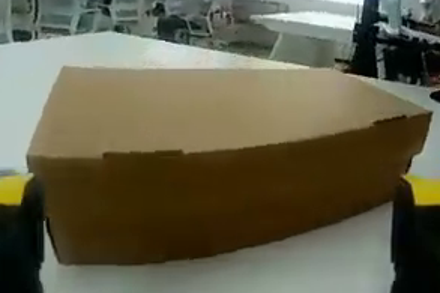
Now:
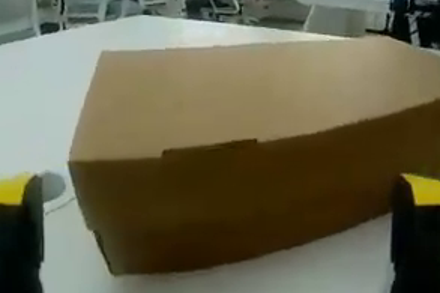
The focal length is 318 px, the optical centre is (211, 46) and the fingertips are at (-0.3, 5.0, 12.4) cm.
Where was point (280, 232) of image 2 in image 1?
[223, 235]
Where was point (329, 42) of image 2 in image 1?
[282, 70]
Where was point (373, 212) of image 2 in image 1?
[314, 223]
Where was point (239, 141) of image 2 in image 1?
[166, 151]
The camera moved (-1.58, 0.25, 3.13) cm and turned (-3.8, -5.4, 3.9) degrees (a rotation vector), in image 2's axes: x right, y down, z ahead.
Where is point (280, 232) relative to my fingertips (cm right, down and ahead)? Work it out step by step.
Match in image 1: (223, 235)
Lens distortion: too large to triangulate
Estimated depth ≈ 15.8 cm
Right of the camera ≈ 3.9 cm
Down from the camera ≈ 10.7 cm
Offset = (right, down, depth) − fingertips = (3.9, 10.7, 15.8) − (-0.3, 5.0, 12.4) = (4.2, 5.7, 3.4) cm
If I closed now, would that point be between the fingertips? no
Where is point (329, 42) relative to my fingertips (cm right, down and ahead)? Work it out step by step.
Match in image 1: (282, 70)
Lens distortion: too large to triangulate
Estimated depth ≈ 29.5 cm
Right of the camera ≈ 11.5 cm
Down from the camera ≈ -0.4 cm
Offset = (right, down, depth) − fingertips = (11.5, -0.4, 29.5) − (-0.3, 5.0, 12.4) = (11.8, -5.4, 17.1) cm
If I closed now, would that point be between the fingertips? no
